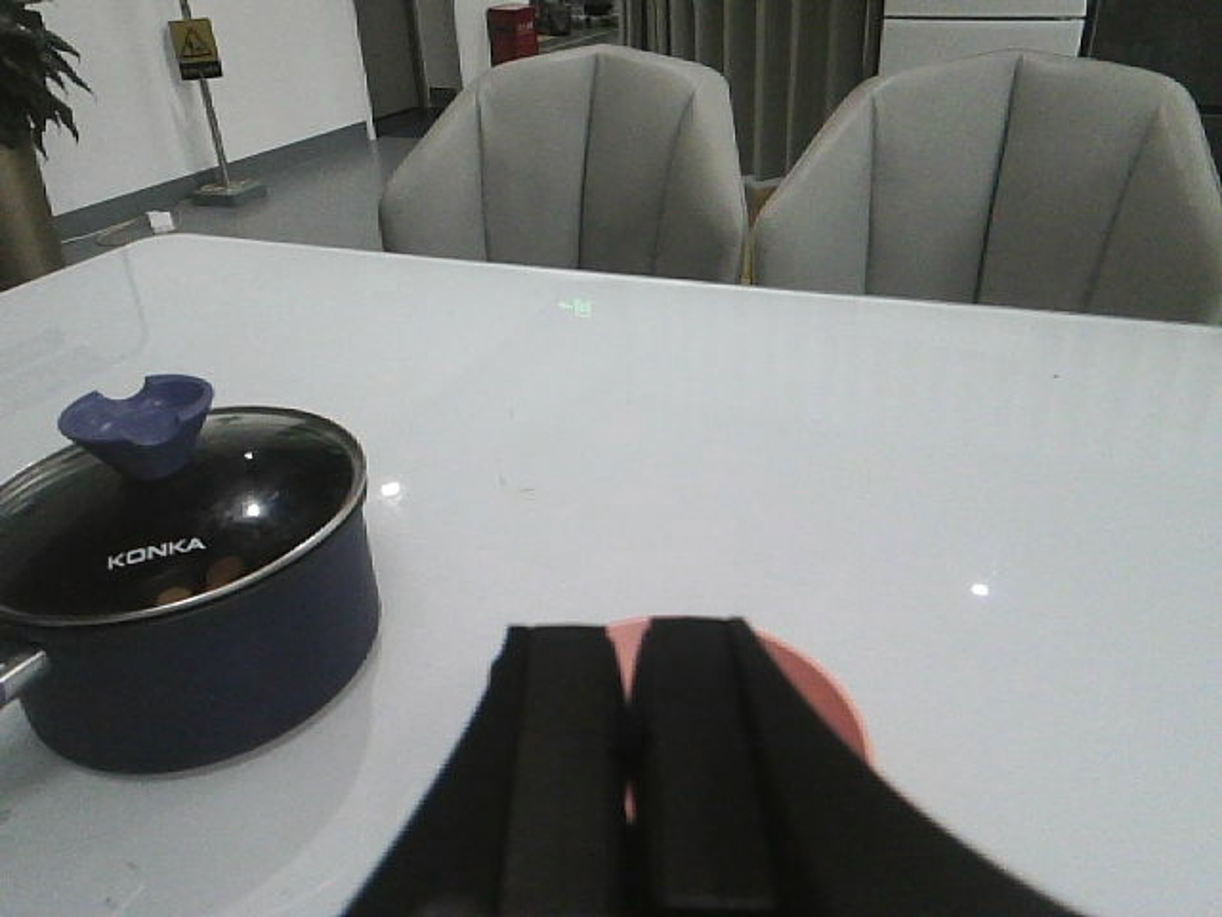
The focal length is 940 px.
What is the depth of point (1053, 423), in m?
0.640
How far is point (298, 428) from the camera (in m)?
0.488
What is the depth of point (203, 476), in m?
0.427
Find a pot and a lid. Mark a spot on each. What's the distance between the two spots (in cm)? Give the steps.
Pot: at (188, 591), depth ≈ 36.5 cm
Lid: at (104, 545), depth ≈ 38.6 cm
Offset in the image plane ≈ 4.6 cm
Depth offset = 38.6 - 36.5 = 2.1 cm
Distance = sqrt(offset in the image plane^2 + depth offset^2) = sqrt(4.6^2 + 2.1^2) = 5.1 cm
